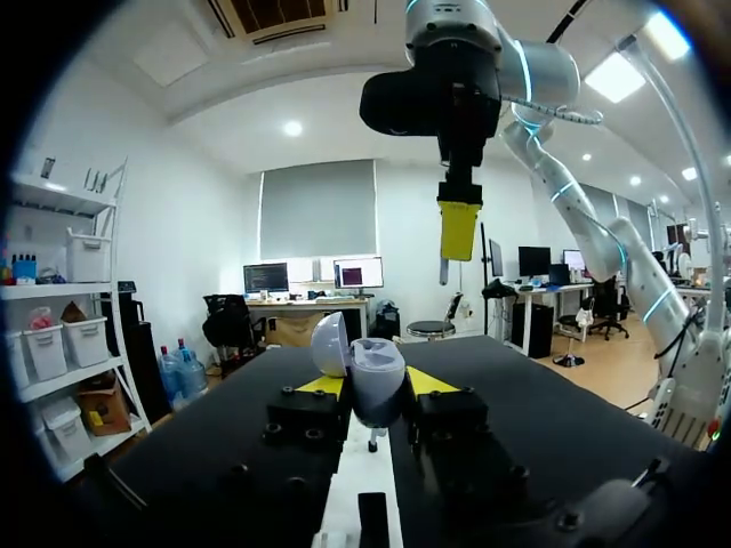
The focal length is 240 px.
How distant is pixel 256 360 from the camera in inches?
21.85

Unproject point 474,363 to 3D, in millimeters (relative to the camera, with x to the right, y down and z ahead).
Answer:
(216, 188, 476)

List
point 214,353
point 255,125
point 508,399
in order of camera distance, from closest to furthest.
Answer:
point 508,399 → point 255,125 → point 214,353

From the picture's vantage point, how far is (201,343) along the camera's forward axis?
2.007 m

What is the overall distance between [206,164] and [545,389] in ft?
10.422

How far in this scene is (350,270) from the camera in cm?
279.0

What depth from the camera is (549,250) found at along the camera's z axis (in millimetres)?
2429

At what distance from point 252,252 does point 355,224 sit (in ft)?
4.748

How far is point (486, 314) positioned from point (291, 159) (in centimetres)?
296.8

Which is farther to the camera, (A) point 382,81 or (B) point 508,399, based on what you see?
(B) point 508,399

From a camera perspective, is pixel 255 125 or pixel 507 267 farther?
pixel 507 267

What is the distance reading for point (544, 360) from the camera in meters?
1.853

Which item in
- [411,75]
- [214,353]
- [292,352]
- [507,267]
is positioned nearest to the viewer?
[411,75]

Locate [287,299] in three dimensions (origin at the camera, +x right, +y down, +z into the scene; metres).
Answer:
(-0.995, 0.236, 2.549)

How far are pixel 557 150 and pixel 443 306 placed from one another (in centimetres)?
263.9

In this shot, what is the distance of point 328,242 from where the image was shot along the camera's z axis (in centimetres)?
294.6

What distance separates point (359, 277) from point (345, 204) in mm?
965

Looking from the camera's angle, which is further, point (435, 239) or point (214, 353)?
point (435, 239)

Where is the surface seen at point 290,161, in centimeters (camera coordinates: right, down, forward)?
(-112.1, -152.8, 273.4)

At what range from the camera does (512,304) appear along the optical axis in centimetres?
244.2

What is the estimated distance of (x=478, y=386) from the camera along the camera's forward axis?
0.368 m

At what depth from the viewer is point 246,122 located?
1.681m

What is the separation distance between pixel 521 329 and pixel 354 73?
2.841 m
